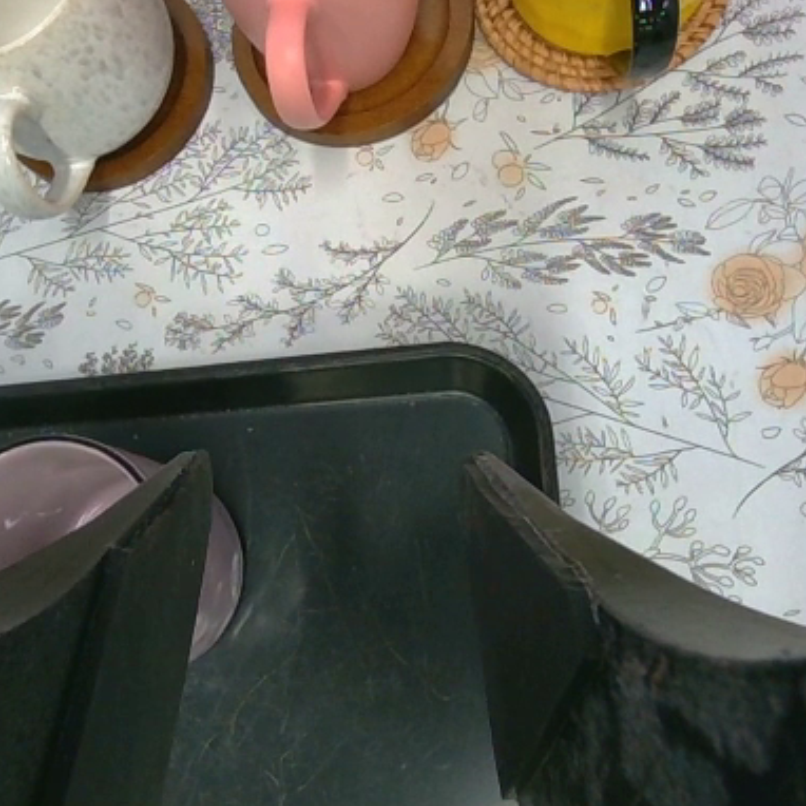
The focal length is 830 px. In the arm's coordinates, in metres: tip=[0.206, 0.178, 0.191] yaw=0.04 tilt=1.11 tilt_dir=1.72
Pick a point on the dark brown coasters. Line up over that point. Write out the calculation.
Dark brown coasters: pixel (395, 98)
Where the gripper would land: (442, 521)
Offset right in the picture ~ -0.014 m
Offset up in the picture ~ 0.178 m
Picture right, in the arm's axes = (cos(yaw), sin(yaw)) = (cos(0.04), sin(0.04)) = (0.999, 0.040)
Picture up, in the arm's axes = (-sin(yaw), cos(yaw)) = (-0.040, 0.999)
Move = offset right * picture right + offset up * picture up = -0.014 * (0.999, 0.040) + 0.178 * (-0.040, 0.999) = (-0.021, 0.177) m
Target = tip + move = (0.206, 0.178) + (-0.021, 0.177) = (0.185, 0.355) m
Length of the move = sqrt((-0.021)**2 + 0.177**2) = 0.178 m
Lined up before moving (within 0.02 m)? 0.178 >= 0.02, so no
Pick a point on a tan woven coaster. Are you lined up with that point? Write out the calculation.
Tan woven coaster: pixel (553, 74)
Where the gripper would land: (442, 521)
Offset right in the picture ~ 0.052 m
Offset up in the picture ~ 0.185 m
Picture right, in the arm's axes = (cos(yaw), sin(yaw)) = (cos(0.04), sin(0.04)) = (0.999, 0.040)
Picture up, in the arm's axes = (-sin(yaw), cos(yaw)) = (-0.040, 0.999)
Move = offset right * picture right + offset up * picture up = 0.052 * (0.999, 0.040) + 0.185 * (-0.040, 0.999) = (0.045, 0.187) m
Target = tip + move = (0.206, 0.178) + (0.045, 0.187) = (0.251, 0.365) m
Length of the move = sqrt(0.045**2 + 0.187**2) = 0.192 m
Lined up (within 0.02 m)? 0.192 >= 0.02, so no
